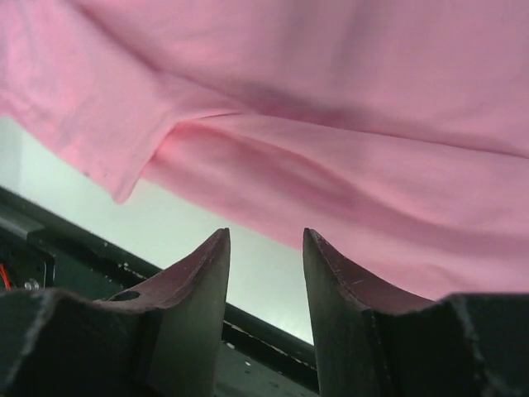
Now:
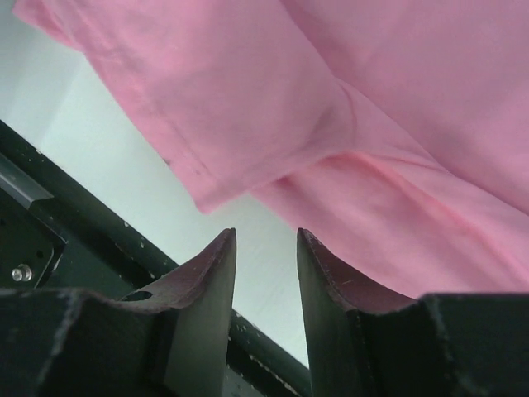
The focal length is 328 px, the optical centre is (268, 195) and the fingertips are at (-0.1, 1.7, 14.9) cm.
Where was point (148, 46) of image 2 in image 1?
[48, 98]
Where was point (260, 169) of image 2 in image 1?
[138, 158]
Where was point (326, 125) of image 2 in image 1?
[159, 109]
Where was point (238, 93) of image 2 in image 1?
[107, 109]
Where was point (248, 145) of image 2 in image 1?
[125, 143]
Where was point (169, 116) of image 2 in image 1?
[75, 142]
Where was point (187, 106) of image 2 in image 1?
[82, 130]
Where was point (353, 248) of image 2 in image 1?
[215, 195]
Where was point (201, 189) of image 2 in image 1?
[112, 187]
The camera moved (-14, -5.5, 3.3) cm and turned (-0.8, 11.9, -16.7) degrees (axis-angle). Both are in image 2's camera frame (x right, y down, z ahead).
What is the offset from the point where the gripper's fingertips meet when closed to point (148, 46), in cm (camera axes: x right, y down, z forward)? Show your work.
In image 1: (48, 98)
Lens distortion: small
Without the rotation = (48, 98) rotated by (0.8, -11.9, 16.7) degrees = (-21, -6)
Shift in x = -21 - 148 = -169 px
Pixels from centre = -21 - 268 = -289 px
Depth = (focal length * move right - pixels from centre * move ahead) / shift = (328 * (-14) - (-289) * 3.3) / (-169) = (-4592 - (-953.7)) / (-169) = -3638.3 / (-169) = 21.5 cm
Right of the camera = (x - centre x) * depth / focal length = (148 - 268) * 21.5 / 328 = -7.9 cm
Down from the camera = (y - centre y) * depth / focal length = (46 - 195) * 21.5 / 328 = -9.8 cm
From the fingertips = (right, down, depth) - fingertips = (-7.9, -9.8, 21.5) - (-0.1, 1.7, 14.9) = (-7.8, -11.5, 6.6) cm
If I closed now, would that point be between the fingertips? no
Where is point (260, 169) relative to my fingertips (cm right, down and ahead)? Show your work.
In image 1: (138, 158)
Lens distortion: small
Without the rotation = (138, 158) rotated by (0.8, -11.9, 16.7) degrees = (71, 99)
Shift in x = 71 - 260 = -189 px
Pixels from centre = 71 - 268 = -197 px
Depth = (focal length * move right - pixels from centre * move ahead) / shift = (328 * (-14) - (-197) * 3.3) / (-189) = (-4592 - (-650.1)) / (-189) = -3941.9 / (-189) = 20.9 cm
Right of the camera = (x - centre x) * depth / focal length = (260 - 268) * 20.9 / 328 = -0.5 cm
Down from the camera = (y - centre y) * depth / focal length = (169 - 195) * 20.9 / 328 = -1.7 cm
From the fingertips = (right, down, depth) - fingertips = (-0.5, -1.7, 20.9) - (-0.1, 1.7, 14.9) = (-0.4, -3.4, 6.0) cm
If I closed now, would that point be between the fingertips? no
